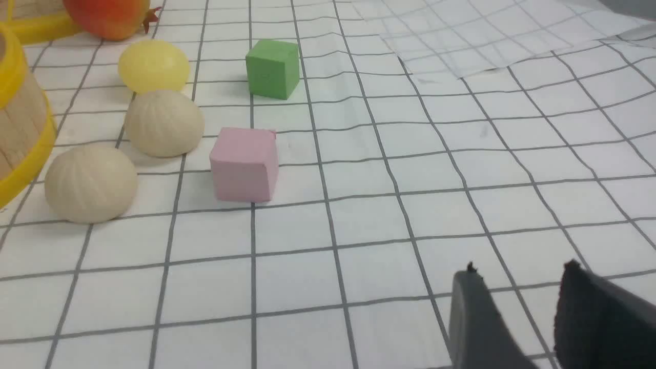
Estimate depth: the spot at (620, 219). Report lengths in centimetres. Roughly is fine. roughly 29 cm
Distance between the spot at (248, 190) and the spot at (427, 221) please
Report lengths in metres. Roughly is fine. roughly 0.11 m
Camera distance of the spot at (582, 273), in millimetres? roughly 103 mm
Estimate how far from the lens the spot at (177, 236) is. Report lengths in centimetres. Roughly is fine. roughly 28 cm
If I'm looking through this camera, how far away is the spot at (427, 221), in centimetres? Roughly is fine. roughly 29 cm
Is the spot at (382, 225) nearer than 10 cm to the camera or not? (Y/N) N
